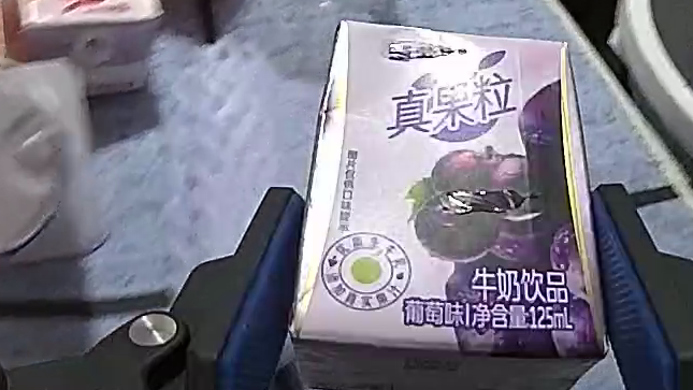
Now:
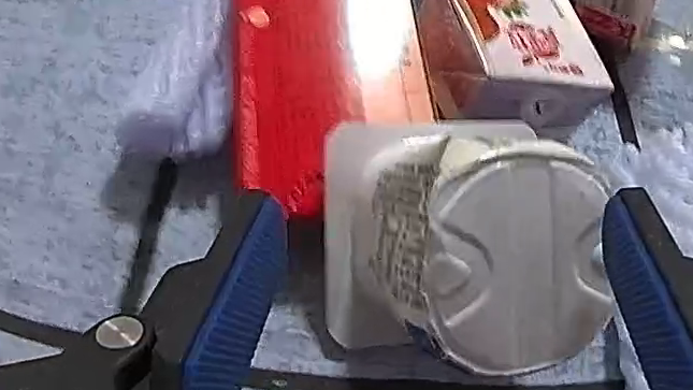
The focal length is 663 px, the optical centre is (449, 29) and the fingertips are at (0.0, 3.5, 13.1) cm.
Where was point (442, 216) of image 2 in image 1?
out of view
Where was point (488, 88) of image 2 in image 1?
[30, 36]
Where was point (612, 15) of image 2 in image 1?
out of view
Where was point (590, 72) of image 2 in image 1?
[138, 8]
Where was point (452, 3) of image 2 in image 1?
out of view
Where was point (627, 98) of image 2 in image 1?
[218, 30]
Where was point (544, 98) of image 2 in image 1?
[92, 37]
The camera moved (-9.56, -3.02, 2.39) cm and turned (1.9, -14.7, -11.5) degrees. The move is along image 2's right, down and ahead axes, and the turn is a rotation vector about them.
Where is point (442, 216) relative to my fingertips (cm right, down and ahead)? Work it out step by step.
Same point in image 1: out of view, so can't triangulate
Depth ≈ 11.8 cm
Right of the camera = (x - centre x) · depth / focal length = (442 - 449) · 11.8 / 663 = -0.1 cm
Down from the camera = (y - centre y) · depth / focal length = (216 - 29) · 11.8 / 663 = 3.3 cm
Offset = (right, down, depth) - fingertips = (-0.1, 3.3, 11.8) - (0.0, 3.5, 13.1) = (-0.1, -0.2, -1.3) cm
Between the fingers? yes
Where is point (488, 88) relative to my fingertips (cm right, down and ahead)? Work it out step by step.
Same point in image 1: (30, 36)
Lens distortion: too large to triangulate
Depth ≈ 19.5 cm
Right of the camera = (x - centre x) · depth / focal length = (488 - 449) · 19.5 / 663 = 1.1 cm
Down from the camera = (y - centre y) · depth / focal length = (88 - 29) · 19.5 / 663 = 1.7 cm
Offset = (right, down, depth) - fingertips = (1.1, 1.7, 19.5) - (0.0, 3.5, 13.1) = (1.1, -1.8, 6.4) cm
Between the fingers? no
